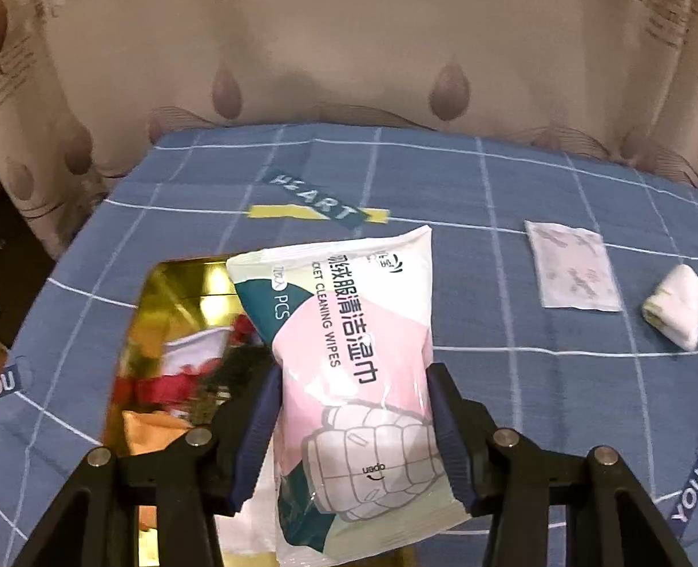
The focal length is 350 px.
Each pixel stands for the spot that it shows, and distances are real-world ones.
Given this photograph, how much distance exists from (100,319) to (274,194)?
21.5 centimetres

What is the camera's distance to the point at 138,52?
33.4cm

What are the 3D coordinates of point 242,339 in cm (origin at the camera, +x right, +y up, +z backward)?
(-6.3, -3.4, -20.2)

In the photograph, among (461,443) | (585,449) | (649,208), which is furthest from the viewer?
(649,208)

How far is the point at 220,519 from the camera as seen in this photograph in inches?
5.93

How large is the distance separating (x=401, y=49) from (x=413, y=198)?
7.01 inches

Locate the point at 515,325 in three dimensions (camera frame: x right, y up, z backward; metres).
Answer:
(0.125, -0.032, -0.242)

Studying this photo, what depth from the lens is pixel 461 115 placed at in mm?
387

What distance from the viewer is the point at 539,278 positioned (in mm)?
265

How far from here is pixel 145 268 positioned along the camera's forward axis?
30.0 centimetres

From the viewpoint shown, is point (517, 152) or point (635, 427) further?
point (517, 152)

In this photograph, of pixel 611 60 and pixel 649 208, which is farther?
pixel 649 208

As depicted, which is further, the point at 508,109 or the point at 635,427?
the point at 508,109

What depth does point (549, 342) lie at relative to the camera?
0.23 m

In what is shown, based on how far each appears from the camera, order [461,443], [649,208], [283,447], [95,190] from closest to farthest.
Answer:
[461,443] < [283,447] < [649,208] < [95,190]

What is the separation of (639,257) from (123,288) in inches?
20.52

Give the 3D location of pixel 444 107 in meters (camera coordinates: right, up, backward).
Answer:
(0.118, 0.216, -0.381)

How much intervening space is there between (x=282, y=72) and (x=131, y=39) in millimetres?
227

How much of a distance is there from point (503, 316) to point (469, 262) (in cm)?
5.7

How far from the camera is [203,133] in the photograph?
436 mm

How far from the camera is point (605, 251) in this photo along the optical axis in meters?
0.28

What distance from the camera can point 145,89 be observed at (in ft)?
1.26

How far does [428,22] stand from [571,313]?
32.5cm
